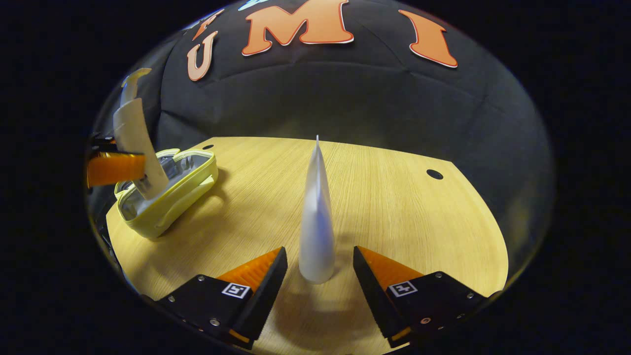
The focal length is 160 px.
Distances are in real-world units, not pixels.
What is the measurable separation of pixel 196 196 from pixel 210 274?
17.7cm

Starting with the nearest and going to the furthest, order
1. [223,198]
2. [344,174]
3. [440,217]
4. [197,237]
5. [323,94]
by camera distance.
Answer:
[197,237] < [440,217] < [223,198] < [344,174] < [323,94]

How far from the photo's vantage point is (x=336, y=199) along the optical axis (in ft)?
0.894

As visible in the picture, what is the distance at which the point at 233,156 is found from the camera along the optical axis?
0.441 metres

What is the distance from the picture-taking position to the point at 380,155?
42.1 centimetres

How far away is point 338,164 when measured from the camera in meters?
0.379

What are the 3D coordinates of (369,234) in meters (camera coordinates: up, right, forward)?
(-0.085, 0.076, 0.207)

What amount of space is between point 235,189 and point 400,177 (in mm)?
365

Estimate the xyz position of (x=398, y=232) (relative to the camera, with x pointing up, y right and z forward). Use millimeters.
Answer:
(-87, 121, 204)

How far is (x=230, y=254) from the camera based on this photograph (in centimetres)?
17.6

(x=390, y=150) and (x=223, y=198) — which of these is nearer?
(x=223, y=198)

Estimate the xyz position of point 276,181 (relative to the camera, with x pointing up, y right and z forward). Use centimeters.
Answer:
(0.2, -8.7, 32.6)

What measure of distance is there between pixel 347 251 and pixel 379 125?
396mm

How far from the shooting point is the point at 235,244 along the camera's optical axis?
0.191 m

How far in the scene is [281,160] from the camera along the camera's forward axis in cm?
40.2

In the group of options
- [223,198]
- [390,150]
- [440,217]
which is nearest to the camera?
[440,217]

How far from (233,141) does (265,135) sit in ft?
0.467

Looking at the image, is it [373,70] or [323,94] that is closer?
[373,70]

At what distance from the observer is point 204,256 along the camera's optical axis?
0.538ft

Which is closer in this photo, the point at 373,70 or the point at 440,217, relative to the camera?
the point at 440,217

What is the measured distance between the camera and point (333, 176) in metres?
0.334

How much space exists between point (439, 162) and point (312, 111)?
1.475 feet
